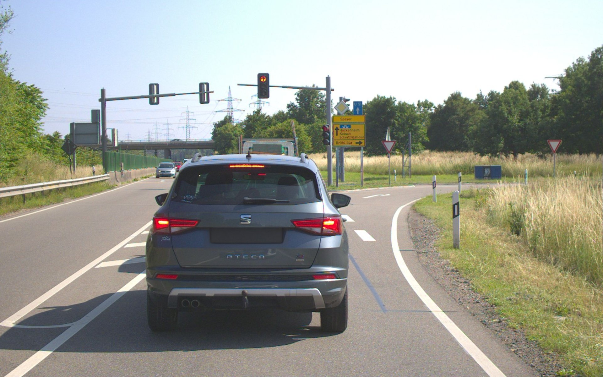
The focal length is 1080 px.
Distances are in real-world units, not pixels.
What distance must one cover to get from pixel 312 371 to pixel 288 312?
99 cm

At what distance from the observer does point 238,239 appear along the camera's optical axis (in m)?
9.08

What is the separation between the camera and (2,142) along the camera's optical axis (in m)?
40.0

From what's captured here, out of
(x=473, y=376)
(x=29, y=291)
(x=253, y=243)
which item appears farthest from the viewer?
(x=29, y=291)

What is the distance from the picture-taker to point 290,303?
9.03 meters

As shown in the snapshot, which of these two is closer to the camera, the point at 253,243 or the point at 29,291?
the point at 253,243

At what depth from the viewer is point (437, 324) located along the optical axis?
34.2 feet

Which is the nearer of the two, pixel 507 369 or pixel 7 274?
pixel 507 369

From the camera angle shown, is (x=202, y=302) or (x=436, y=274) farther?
(x=436, y=274)

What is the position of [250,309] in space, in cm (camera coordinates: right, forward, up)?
(-40, 886, -103)

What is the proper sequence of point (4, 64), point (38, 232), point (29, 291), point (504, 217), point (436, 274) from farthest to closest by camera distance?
point (4, 64) → point (504, 217) → point (38, 232) → point (436, 274) → point (29, 291)

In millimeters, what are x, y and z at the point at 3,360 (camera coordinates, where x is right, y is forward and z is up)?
(-2305, 8375, -1357)

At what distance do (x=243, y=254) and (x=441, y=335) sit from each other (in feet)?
6.75

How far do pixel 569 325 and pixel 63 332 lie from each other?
4.77 m

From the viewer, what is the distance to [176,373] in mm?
8149

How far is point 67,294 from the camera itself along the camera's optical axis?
12522 millimetres

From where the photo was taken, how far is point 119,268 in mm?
15447

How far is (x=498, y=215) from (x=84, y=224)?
35.8 ft

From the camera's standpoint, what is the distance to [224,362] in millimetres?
8321

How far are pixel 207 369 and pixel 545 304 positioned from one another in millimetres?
4739

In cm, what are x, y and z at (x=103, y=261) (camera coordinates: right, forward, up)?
(-302, 1659, -117)

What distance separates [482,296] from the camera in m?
12.9

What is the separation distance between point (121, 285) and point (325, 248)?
16.7 feet
